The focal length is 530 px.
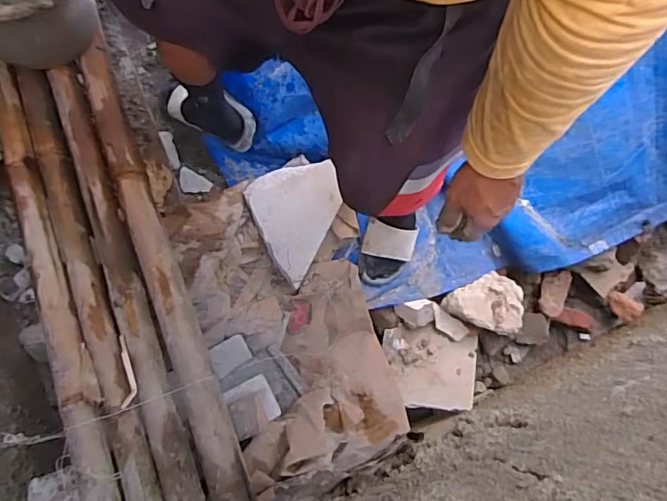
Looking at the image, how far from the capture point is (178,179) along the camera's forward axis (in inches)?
45.19

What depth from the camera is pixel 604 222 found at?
3.929 ft

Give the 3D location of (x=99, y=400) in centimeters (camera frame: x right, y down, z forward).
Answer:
(-32.8, 20.9, 73.4)

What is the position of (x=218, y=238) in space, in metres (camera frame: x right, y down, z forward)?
(-0.231, -0.025, 1.058)

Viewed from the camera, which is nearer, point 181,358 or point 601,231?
point 181,358

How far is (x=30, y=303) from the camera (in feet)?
3.60

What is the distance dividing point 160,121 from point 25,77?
0.31 m

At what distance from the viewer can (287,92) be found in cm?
110.2

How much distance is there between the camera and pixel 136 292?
0.80m

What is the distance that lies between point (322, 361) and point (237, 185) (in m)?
0.41

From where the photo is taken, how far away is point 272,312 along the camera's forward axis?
1095mm

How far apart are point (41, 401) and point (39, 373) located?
64 millimetres

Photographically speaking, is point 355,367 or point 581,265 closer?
point 355,367

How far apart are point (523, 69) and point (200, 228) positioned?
773 millimetres

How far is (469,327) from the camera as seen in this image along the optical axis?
112.0 cm

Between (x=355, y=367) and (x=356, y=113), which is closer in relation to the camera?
(x=356, y=113)

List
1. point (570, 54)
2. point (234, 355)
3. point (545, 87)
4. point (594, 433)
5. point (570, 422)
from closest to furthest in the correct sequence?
point (570, 54) < point (545, 87) < point (594, 433) < point (570, 422) < point (234, 355)

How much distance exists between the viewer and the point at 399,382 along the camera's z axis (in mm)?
1064

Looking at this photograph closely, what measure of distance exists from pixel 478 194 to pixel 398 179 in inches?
6.88

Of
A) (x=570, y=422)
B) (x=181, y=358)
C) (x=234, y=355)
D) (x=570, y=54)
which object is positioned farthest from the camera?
(x=234, y=355)

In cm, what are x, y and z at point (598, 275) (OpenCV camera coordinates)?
(62.8, 6.0, 125.4)

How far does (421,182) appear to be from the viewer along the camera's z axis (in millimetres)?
710

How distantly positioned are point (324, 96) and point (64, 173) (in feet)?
1.50
